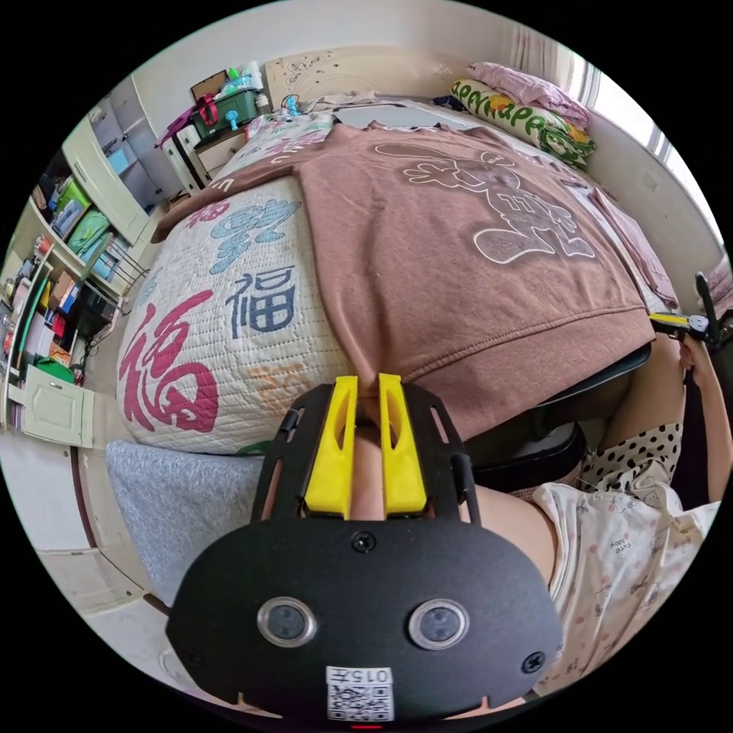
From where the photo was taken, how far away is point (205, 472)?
0.26 meters

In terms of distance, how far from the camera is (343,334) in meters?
0.24

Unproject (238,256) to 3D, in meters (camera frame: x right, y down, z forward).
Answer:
(-0.235, -0.213, 0.313)

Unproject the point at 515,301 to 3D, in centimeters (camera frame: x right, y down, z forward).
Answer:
(19.5, -9.5, 23.7)

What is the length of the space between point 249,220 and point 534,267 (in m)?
0.57

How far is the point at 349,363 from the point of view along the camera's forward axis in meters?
0.26

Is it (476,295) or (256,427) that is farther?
(256,427)

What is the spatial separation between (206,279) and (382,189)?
36.6 centimetres

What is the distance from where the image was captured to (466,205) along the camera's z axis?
0.30 metres

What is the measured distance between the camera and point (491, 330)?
0.23 m

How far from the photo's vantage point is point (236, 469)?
11.15 inches

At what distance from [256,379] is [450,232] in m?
0.35

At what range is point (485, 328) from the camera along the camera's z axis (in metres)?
0.23

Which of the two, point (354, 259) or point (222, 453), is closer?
point (354, 259)

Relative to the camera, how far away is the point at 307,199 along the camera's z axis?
0.33 metres

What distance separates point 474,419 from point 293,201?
52.7cm

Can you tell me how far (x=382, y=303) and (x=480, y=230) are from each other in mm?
230

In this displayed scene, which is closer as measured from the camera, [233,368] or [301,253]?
[233,368]

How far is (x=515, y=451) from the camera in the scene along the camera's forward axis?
0.80 meters

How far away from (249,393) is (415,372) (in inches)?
8.53

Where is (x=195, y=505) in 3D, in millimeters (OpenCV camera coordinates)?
(-296, 226, 250)

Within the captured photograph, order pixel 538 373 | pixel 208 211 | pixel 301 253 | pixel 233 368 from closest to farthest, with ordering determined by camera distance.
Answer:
pixel 538 373
pixel 233 368
pixel 301 253
pixel 208 211

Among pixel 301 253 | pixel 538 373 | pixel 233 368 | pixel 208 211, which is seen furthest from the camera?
pixel 208 211
